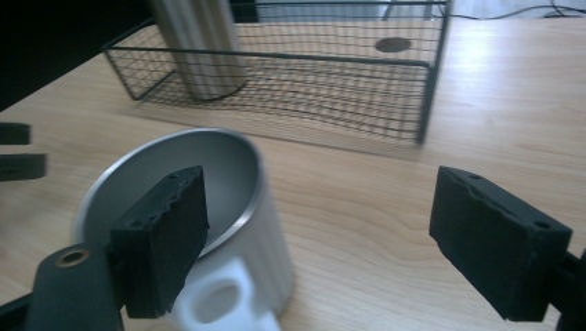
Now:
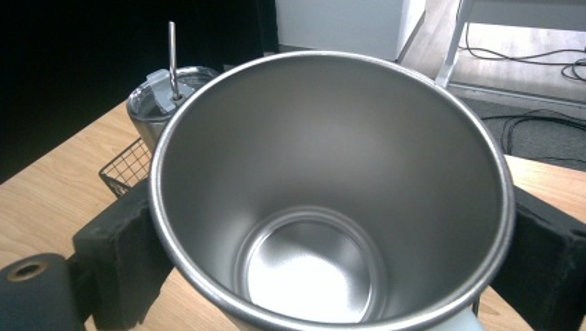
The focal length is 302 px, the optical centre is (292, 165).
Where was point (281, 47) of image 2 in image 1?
hidden
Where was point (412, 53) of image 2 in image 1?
hidden
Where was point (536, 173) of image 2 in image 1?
[499, 24]
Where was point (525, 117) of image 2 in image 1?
hidden
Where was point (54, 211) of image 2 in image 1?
[62, 115]
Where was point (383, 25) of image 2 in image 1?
out of view
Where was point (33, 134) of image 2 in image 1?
hidden
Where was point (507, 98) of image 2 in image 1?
hidden
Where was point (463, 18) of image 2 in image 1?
out of view
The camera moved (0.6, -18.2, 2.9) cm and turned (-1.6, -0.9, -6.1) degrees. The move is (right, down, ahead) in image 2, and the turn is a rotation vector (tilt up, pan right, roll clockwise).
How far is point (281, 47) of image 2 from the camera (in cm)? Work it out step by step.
Match in image 1: hidden, so can't triangulate
Estimated depth ≈ 201.5 cm
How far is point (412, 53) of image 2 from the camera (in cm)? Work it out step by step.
Match in image 1: hidden, so can't triangulate
Estimated depth ≈ 188.1 cm
